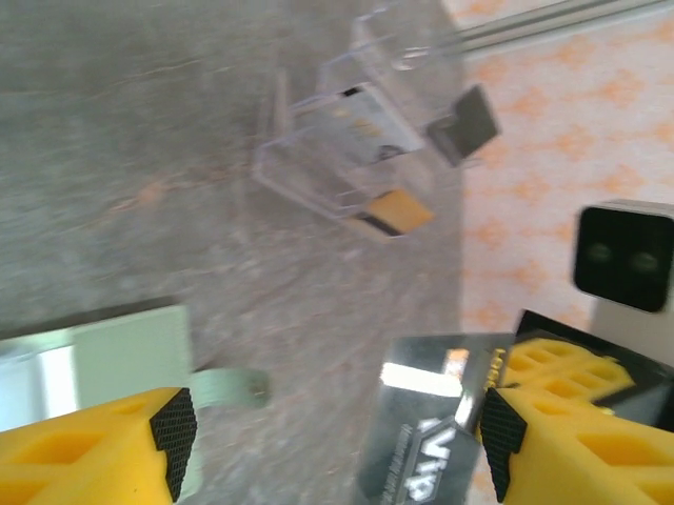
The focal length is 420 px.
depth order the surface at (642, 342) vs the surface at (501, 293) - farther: surface at (501, 293)
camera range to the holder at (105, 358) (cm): 18.8
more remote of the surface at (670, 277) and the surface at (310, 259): surface at (310, 259)
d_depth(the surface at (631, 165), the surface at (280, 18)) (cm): 30.6
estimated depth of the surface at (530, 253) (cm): 66.8
